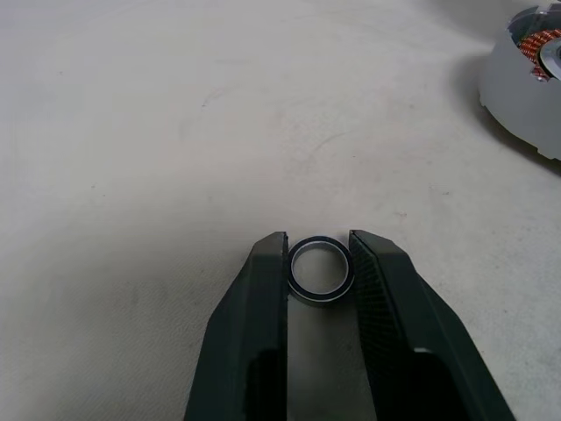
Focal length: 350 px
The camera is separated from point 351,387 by 0.080m.
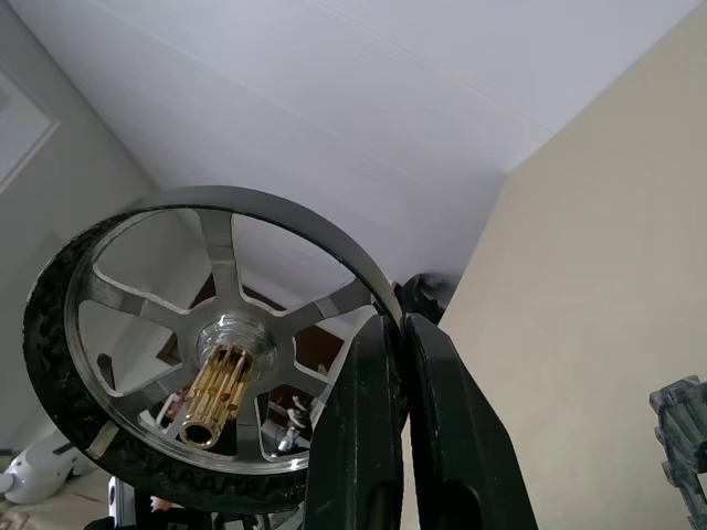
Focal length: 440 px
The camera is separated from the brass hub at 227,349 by 0.104m.
